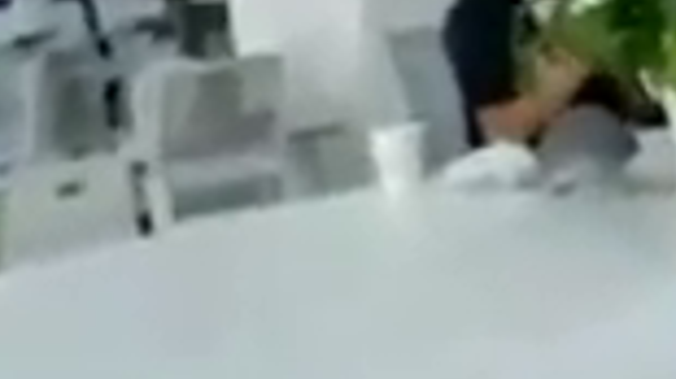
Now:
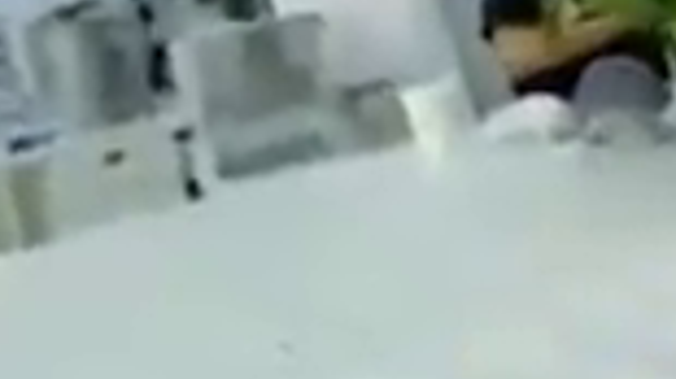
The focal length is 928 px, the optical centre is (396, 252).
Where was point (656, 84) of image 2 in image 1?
[623, 134]
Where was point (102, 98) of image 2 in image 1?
[57, 130]
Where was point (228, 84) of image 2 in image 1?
[182, 123]
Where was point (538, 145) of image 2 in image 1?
[502, 191]
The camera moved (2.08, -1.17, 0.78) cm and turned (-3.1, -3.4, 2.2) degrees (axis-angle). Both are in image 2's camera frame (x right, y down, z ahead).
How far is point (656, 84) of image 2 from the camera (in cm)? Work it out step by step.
Same point in image 1: (623, 134)
Lens distortion: too large to triangulate
Estimated depth: about 98.0 cm
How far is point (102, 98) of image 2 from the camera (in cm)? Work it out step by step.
Same point in image 1: (57, 130)
Lens distortion: too large to triangulate
Estimated depth: about 336.8 cm
